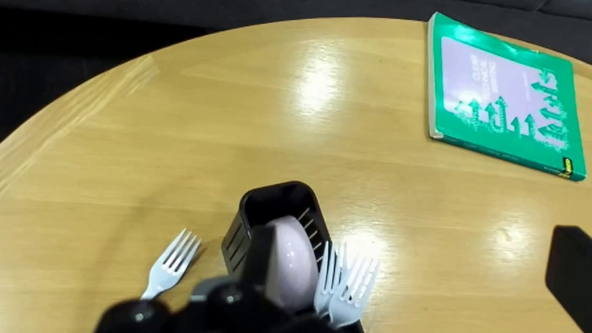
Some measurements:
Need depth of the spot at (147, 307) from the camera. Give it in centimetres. 10.8 centimetres
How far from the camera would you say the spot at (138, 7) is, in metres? 1.047 metres
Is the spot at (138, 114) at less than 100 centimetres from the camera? yes
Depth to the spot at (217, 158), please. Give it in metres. 0.528 metres
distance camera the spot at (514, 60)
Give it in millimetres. 738 millimetres
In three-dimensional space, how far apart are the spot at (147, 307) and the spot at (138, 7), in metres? 1.042 metres
